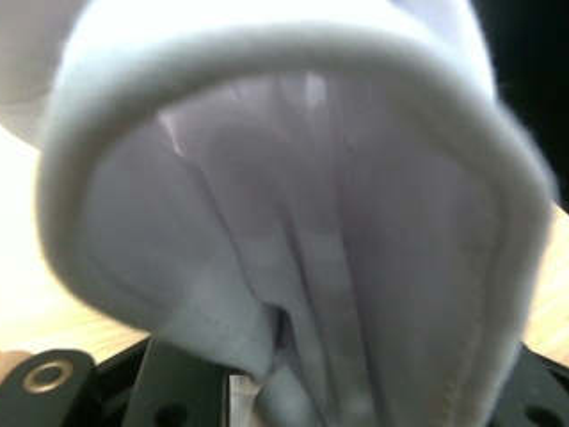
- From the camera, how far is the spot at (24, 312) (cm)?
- Roughly 20.5cm.
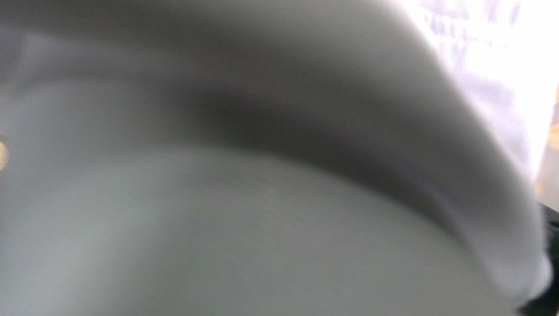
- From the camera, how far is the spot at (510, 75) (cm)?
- Roughly 9.1cm.
